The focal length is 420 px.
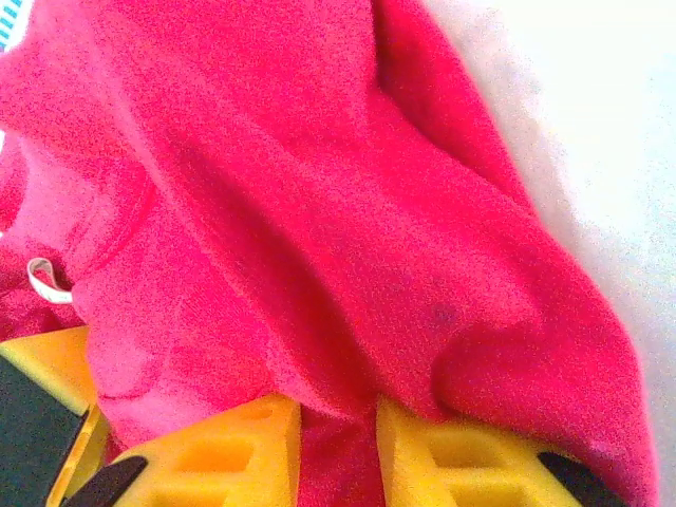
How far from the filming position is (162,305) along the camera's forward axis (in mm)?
96

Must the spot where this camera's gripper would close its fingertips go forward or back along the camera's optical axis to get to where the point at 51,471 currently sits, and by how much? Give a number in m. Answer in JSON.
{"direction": "forward", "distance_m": 0.025}

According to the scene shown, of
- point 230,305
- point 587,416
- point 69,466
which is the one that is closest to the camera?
point 587,416

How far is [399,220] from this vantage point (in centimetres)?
7.0

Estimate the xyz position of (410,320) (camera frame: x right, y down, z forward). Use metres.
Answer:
(0.013, 0.011, 0.070)

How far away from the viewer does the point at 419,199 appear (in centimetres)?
7.3

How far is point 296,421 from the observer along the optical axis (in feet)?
0.272

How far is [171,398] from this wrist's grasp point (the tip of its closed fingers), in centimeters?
4.1

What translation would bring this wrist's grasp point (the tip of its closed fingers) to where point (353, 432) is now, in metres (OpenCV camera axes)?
(0.003, 0.002, -0.007)

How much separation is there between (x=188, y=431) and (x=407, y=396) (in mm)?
38

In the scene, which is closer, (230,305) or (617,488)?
(617,488)

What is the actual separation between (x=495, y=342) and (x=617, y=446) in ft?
0.071

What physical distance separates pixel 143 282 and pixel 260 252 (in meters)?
0.043

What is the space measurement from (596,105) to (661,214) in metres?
0.020

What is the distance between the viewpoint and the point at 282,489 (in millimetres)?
64

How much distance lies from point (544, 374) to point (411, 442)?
0.078 feet

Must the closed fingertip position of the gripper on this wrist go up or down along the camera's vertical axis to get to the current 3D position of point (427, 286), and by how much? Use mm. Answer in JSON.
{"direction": "up", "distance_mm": 30}

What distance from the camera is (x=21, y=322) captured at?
15.3 centimetres

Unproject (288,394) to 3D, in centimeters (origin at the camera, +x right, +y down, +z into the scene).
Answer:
(-0.9, 2.7, 8.0)

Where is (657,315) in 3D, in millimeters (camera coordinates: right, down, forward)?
(53, 10, 67)

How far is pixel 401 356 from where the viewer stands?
0.071m

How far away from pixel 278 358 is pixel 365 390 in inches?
0.73

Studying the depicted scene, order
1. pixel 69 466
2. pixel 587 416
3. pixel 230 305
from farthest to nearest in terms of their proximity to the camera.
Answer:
1. pixel 69 466
2. pixel 230 305
3. pixel 587 416

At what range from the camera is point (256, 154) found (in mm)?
69

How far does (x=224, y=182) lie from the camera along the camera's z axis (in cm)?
6.9

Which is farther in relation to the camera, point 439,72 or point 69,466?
point 69,466
